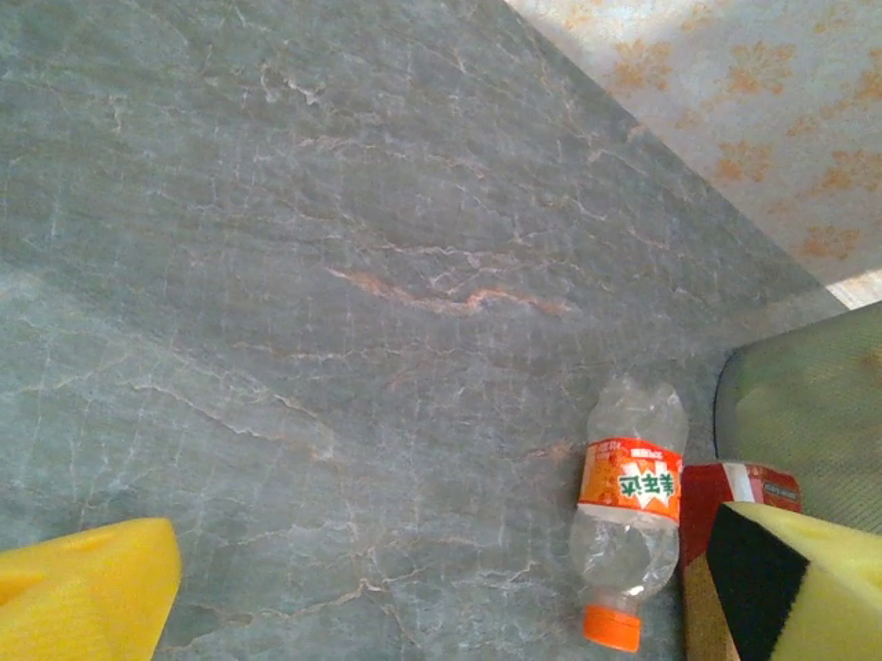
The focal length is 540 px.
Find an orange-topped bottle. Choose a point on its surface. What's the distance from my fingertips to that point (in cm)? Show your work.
Where the fingertips would meet: at (441, 532), depth ≈ 9.4 cm
Orange-topped bottle: at (623, 537), depth ≈ 30.4 cm
Forward = object depth - fingertip depth = 30.4 - 9.4 = 21.0 cm
Right of the fingertips ≈ 10.6 cm
Down from the fingertips ≈ 8.2 cm
Straight-line distance = √(forward² + right² + down²) = √(21.0² + 10.6² + 8.2²) = 24.9 cm
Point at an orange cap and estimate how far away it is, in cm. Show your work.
Location: (611, 627)
Edges: (583, 620), (638, 636)
Size in the image = √((638 - 583)² + (636 - 620)²) = 57 px
Actual size ≈ 3.0 cm
Depth = focal length · actual size / size in the image = 540 · 3.0 / 57 = 28.4 cm
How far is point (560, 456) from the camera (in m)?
0.355
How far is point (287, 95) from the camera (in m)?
0.328
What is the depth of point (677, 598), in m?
0.370
